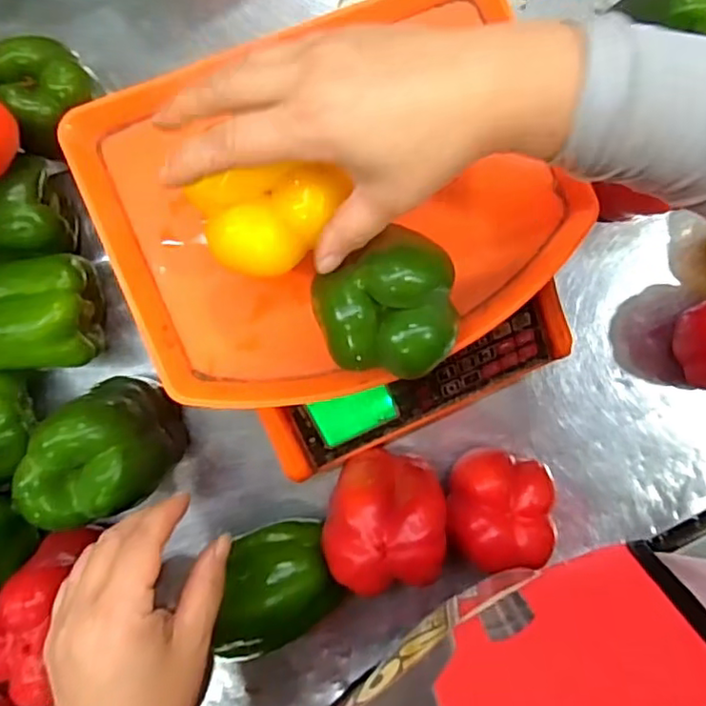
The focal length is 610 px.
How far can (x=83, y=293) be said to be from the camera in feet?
1.465

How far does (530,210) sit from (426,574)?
244mm

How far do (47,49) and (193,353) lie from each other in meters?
0.243

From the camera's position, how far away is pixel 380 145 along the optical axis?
24.2cm

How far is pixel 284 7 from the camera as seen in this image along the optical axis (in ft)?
1.577

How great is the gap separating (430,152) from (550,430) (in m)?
0.330

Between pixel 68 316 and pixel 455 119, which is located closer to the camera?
pixel 455 119

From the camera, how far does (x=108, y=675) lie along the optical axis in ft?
1.103

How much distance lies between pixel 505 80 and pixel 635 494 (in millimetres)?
396

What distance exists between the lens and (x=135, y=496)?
42.7 centimetres

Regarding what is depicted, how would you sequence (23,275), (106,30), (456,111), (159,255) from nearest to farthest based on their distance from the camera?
(456,111)
(159,255)
(23,275)
(106,30)

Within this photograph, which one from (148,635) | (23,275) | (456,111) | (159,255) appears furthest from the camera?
(23,275)

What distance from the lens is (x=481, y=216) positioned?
1.253 ft

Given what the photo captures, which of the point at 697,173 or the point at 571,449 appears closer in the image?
the point at 697,173

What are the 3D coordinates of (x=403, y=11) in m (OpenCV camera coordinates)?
(0.033, -0.220, 0.368)

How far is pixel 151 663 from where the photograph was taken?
34.7 cm

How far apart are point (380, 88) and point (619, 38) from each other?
0.099 m

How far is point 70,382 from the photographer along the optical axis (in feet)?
1.701

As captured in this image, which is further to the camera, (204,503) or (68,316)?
(204,503)

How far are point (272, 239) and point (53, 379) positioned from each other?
0.301 metres

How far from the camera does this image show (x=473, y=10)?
36.6 centimetres

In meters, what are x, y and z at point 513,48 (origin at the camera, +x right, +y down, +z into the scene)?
(0.064, -0.122, 0.226)

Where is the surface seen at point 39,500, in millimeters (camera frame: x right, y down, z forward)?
(-186, 85, 408)
